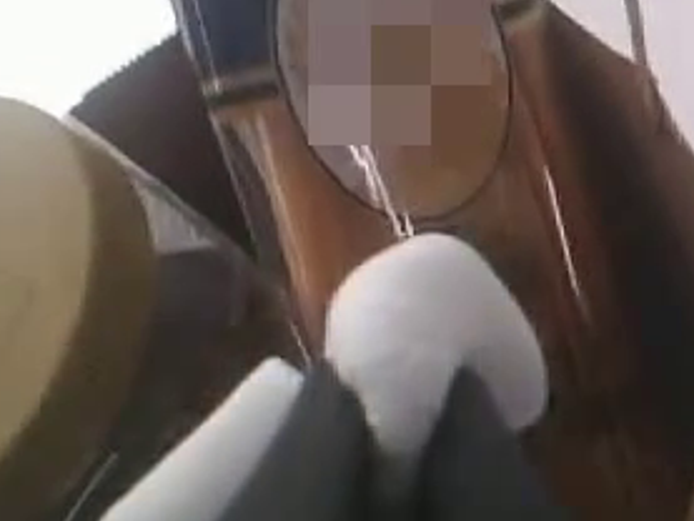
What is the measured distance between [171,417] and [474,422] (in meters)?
0.169

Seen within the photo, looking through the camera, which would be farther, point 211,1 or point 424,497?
point 211,1

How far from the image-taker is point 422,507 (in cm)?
10.1

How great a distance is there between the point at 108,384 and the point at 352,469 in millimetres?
160

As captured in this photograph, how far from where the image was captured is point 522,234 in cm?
28.8

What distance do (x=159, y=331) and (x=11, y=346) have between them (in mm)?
30

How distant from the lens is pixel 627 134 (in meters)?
0.282

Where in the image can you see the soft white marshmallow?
(432,316)

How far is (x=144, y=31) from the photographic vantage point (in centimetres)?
81.3

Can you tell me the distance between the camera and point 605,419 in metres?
0.287

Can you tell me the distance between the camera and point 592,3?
2.180 feet

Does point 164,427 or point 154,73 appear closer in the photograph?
point 164,427

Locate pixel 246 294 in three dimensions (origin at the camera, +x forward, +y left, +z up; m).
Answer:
(0.277, 0.022, -0.007)

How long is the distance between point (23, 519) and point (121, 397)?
0.094ft

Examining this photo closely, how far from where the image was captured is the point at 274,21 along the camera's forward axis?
291mm

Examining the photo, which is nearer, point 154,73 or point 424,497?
point 424,497

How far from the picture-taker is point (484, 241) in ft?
0.948

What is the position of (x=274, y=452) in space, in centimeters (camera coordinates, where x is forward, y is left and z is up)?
(10.0, 0.6, -1.5)
